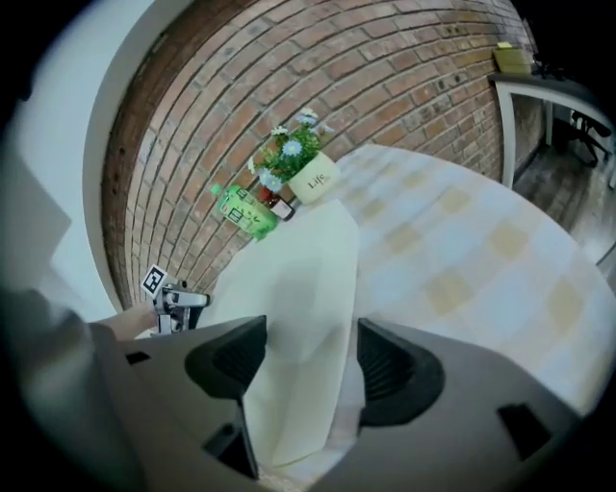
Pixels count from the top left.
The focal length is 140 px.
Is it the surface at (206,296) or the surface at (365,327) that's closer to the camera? the surface at (365,327)
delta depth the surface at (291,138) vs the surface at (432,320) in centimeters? 17.0 centimetres
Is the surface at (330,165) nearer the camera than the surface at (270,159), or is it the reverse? the surface at (270,159)
